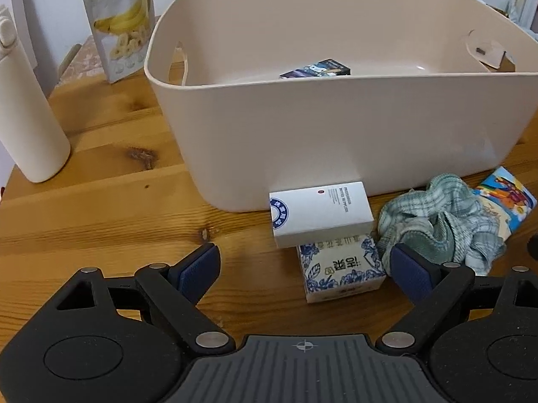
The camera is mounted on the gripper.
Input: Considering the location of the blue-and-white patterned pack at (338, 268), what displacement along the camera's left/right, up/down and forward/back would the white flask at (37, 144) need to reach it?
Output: 0.270 m to the right / 0.082 m down / 0.038 m back.
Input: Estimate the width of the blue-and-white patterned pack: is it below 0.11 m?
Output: Yes.
